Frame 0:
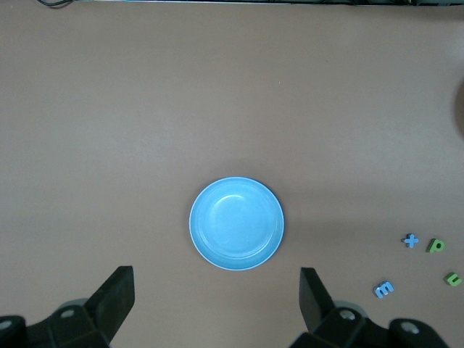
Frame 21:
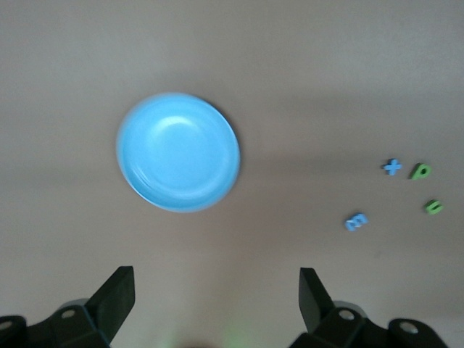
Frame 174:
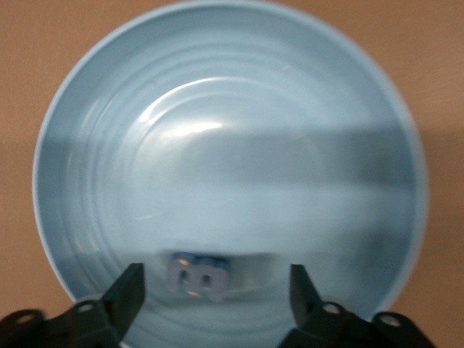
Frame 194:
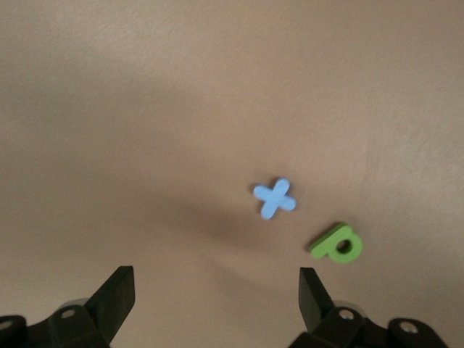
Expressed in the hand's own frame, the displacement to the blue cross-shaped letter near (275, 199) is four centimetres to the right, four centimetres up and three centimetres forward.
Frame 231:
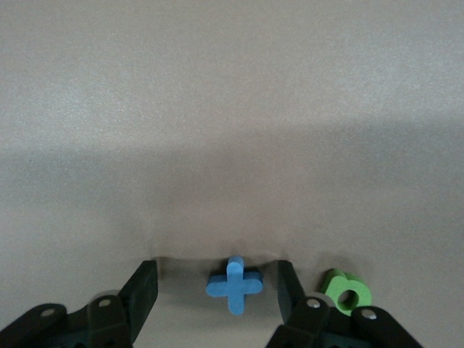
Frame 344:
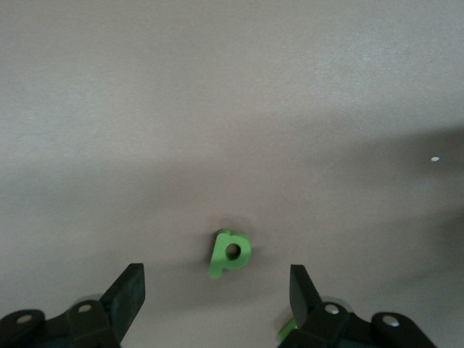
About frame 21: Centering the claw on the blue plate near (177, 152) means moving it nine centimetres to the left and eight centimetres up.
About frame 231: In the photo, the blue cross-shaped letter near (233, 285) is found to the right of the gripper.
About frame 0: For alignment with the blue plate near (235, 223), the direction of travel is right.
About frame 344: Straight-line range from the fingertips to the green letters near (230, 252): three centimetres.
